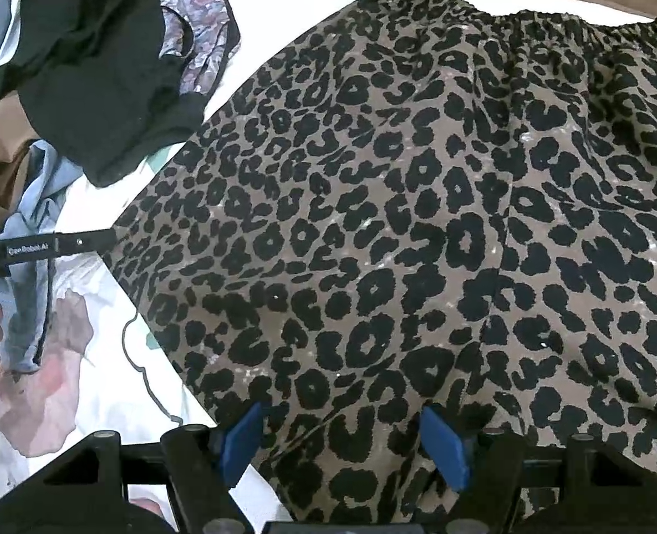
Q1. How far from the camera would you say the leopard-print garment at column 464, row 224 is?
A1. 0.224 meters.

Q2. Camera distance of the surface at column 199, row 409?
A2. 0.247 meters.

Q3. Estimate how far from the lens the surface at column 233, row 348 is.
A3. 0.253 meters.

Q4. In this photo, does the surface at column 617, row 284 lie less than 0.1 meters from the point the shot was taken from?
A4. No.

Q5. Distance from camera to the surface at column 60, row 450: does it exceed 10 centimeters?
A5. Yes.

